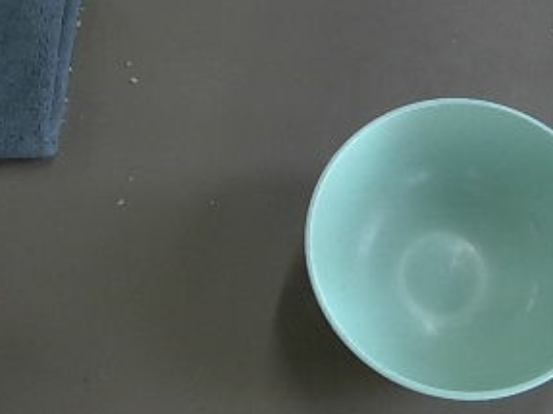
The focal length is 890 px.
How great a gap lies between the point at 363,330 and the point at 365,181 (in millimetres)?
69

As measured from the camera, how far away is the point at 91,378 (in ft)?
1.40

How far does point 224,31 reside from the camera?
1.583 feet

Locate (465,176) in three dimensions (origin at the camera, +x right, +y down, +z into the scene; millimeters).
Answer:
(90, -15, 420)

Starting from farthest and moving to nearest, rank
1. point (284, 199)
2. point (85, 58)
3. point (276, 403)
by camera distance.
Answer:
point (85, 58) > point (284, 199) > point (276, 403)

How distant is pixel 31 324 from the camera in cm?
43.6

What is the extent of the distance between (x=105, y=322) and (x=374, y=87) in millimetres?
182

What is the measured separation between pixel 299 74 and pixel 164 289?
5.27 inches

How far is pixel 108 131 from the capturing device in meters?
0.47

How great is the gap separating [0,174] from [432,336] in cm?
23.2

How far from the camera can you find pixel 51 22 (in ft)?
1.55

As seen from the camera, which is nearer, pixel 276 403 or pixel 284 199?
pixel 276 403

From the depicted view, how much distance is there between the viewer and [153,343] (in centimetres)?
43.0

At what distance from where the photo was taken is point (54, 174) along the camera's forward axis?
1.511ft

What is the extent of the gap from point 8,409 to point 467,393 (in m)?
0.21

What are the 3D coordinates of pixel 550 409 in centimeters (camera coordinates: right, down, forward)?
(12.7, 9.4, 41.0)

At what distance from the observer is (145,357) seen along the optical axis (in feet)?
1.41

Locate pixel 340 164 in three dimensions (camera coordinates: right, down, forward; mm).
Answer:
(28, -19, 394)

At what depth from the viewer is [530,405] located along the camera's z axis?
0.41 m

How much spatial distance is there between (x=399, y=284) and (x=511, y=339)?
0.06 metres

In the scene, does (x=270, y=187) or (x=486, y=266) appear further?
(x=270, y=187)

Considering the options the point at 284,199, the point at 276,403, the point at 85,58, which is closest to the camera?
the point at 276,403
